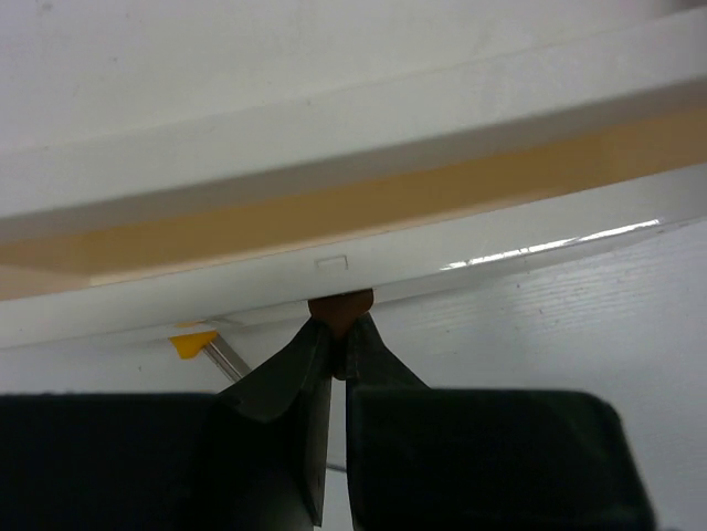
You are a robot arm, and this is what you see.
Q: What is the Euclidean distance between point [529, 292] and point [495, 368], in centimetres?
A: 6.3
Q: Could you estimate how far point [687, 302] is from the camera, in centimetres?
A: 31.8
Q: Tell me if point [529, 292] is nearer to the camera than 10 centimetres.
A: No
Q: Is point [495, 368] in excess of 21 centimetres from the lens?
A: Yes
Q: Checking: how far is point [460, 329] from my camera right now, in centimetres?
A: 32.9
